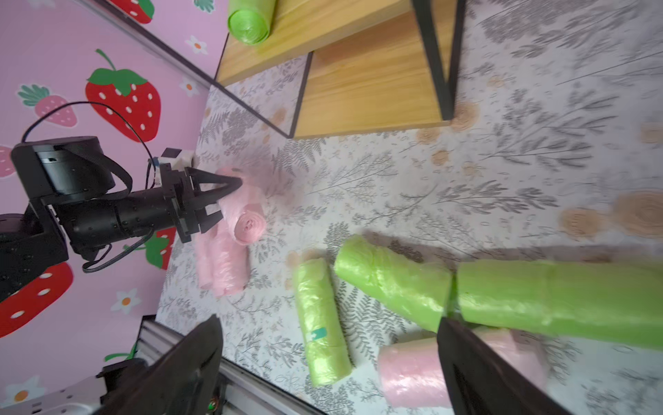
Query: In image pixels, stepping by dx = x of the green roll at (411, 286) minus x of the pink roll at (240, 205) moves you which way, right or left?
Result: right
Query: If this picture were rotated 90 degrees counterclockwise, which of the pink roll at (240, 205) or the green roll at (411, 286) would be further left?
Result: the pink roll
Query: Gripper shoves the pink roll at (240, 205) sideways, camera view: which way does it go, right or left?
Result: left
Query: If the gripper shifted slightly right, as seen from its camera, would its distance to the green roll at (411, 286) become smaller or larger?
Result: smaller
Query: Trimming the image upward from its lower edge, which of the green roll at (411, 286) or the pink roll at (240, 205) is the first to be trimmed off?
Result: the green roll
